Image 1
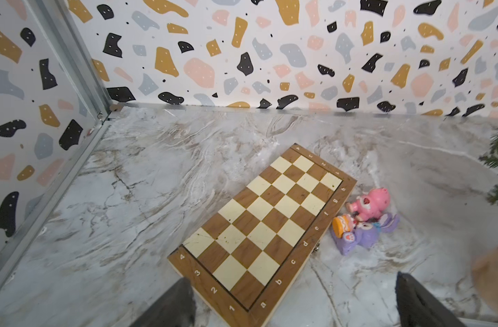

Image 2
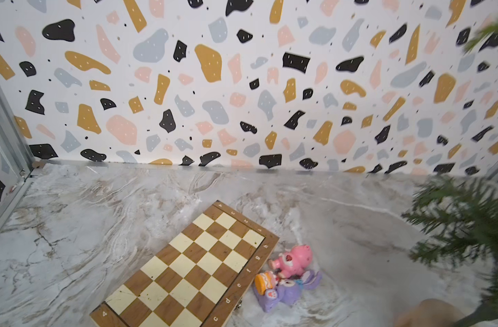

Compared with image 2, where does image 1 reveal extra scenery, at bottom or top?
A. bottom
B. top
A
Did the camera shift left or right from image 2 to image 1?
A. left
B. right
A
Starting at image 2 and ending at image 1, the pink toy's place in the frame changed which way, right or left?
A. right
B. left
A
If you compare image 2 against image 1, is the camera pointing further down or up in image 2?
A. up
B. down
A
